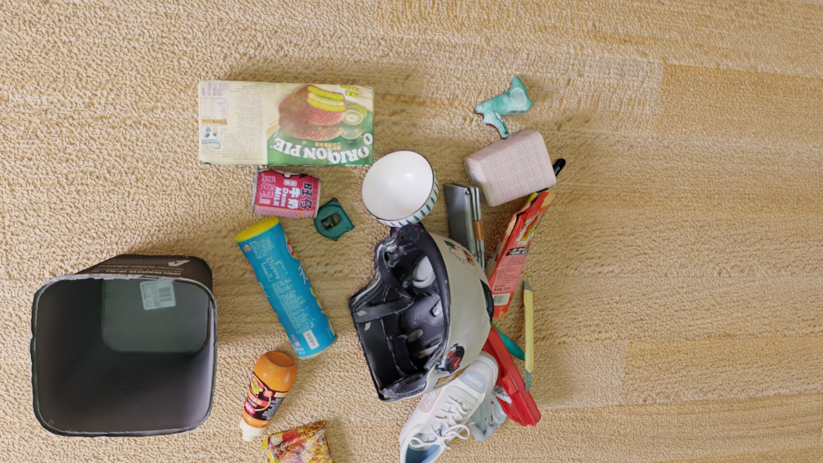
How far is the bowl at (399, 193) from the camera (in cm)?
89.3
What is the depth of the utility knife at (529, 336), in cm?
98.9
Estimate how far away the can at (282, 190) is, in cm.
86.1
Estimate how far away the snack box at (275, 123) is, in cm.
83.4
